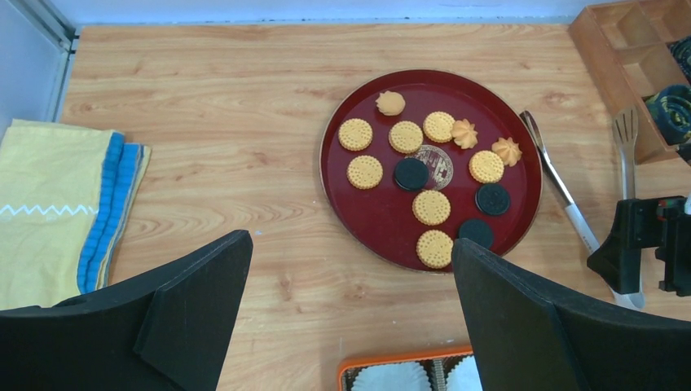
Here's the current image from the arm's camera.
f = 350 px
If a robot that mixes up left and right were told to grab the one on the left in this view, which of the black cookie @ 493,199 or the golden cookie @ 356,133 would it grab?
the black cookie
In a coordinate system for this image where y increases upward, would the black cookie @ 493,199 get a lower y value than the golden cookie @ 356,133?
yes
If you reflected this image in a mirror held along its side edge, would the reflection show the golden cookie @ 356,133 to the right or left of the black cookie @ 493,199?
right
